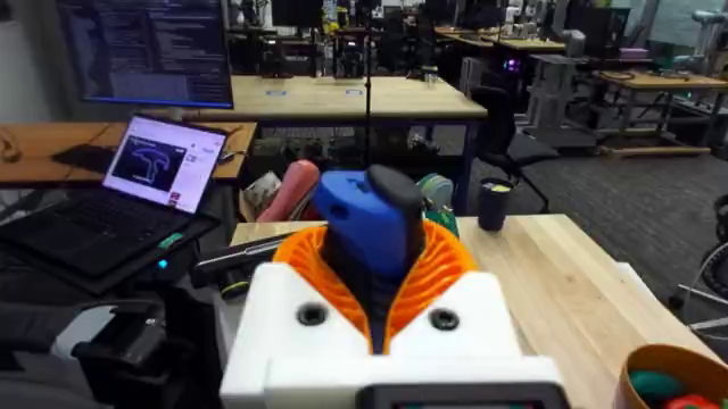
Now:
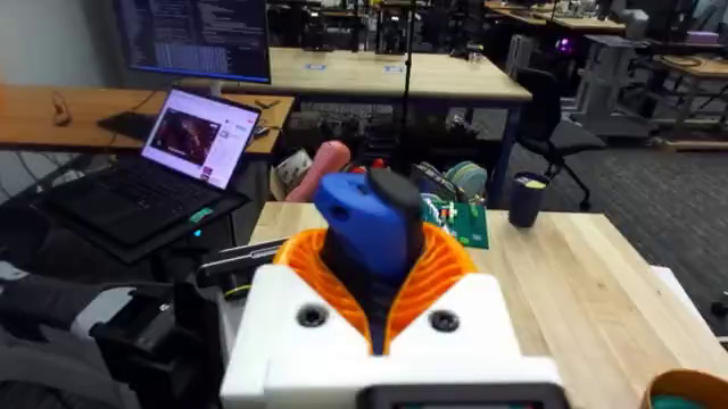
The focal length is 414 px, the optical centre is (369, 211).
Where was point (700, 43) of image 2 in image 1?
[632, 59]
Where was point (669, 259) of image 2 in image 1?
[625, 257]
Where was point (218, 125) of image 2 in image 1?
[184, 150]
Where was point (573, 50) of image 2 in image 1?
[520, 69]
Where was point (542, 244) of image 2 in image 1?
[511, 246]
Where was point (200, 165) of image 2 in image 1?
[167, 191]
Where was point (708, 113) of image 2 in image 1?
[646, 121]
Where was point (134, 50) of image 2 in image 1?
[88, 81]
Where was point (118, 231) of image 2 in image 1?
[83, 262]
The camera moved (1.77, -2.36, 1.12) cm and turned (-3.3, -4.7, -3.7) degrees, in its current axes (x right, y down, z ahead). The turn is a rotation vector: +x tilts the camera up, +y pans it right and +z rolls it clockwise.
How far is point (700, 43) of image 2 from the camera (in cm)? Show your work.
In image 1: (632, 59)
Lens distortion: small
With the camera's turn undone = (632, 59) rotated by (3.3, 4.7, 3.7) degrees = (700, 41)
Parallax in y = 41 − 43 = -2 px, too small to triangulate
Estimated depth ≈ 295.9 cm
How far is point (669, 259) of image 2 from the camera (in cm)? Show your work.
In image 1: (625, 257)
Lens distortion: small
With the camera's turn undone = (625, 257) rotated by (3.3, 4.7, 3.7) degrees = (670, 253)
Parallax in y = 253 − 259 = -6 px, too small to triangulate
Estimated depth ≈ 216.9 cm
